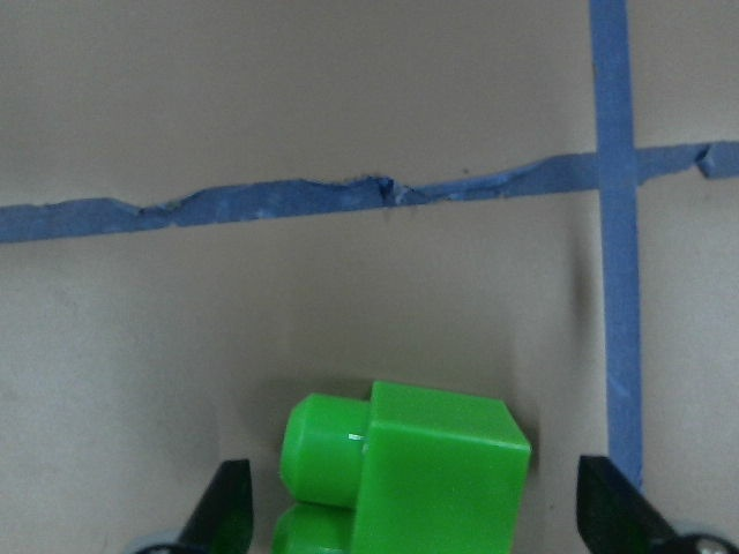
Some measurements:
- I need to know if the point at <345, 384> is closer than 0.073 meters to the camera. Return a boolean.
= false
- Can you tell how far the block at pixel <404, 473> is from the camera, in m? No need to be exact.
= 0.12
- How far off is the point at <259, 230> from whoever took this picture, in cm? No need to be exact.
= 15
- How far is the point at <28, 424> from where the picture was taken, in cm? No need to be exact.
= 16
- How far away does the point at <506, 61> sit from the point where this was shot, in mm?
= 143
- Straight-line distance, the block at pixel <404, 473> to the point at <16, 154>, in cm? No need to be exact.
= 13
